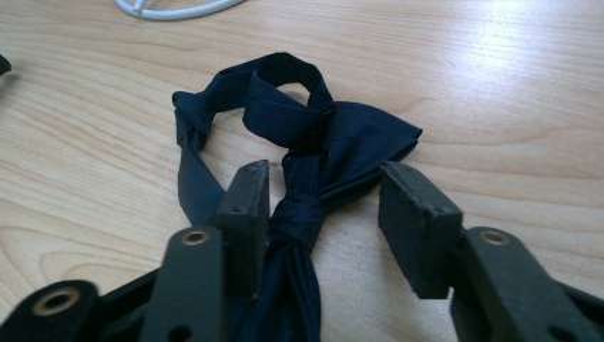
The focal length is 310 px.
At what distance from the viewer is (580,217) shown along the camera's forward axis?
0.350 ft

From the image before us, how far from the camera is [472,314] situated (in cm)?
6.2

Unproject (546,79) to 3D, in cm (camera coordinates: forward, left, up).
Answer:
(13.9, -11.1, 4.2)

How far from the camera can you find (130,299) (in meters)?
0.061

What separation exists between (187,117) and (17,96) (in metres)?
0.131

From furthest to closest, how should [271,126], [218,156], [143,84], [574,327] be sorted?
[143,84], [218,156], [271,126], [574,327]

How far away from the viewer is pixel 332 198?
10.0 cm

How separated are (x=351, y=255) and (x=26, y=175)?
0.159 m

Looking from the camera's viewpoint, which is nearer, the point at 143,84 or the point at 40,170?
the point at 40,170

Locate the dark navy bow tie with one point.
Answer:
[314, 143]

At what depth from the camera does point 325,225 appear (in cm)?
10.3

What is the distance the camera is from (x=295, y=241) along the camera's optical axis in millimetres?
93

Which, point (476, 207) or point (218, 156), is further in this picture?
point (218, 156)

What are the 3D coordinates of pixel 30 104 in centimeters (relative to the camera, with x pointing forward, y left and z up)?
(17.8, 15.6, 3.8)

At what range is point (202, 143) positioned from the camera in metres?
0.142

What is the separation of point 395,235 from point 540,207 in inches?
2.57

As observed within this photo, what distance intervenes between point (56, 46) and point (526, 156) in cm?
27.8

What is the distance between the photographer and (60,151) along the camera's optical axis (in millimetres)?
155
